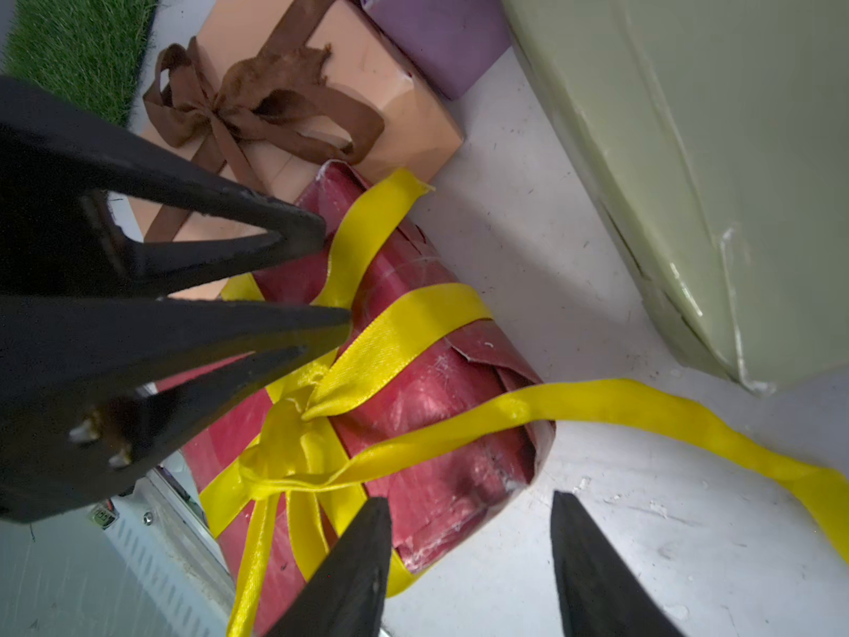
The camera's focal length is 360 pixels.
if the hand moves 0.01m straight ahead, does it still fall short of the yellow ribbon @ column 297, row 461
Yes.
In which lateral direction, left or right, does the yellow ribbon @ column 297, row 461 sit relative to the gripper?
That's left.
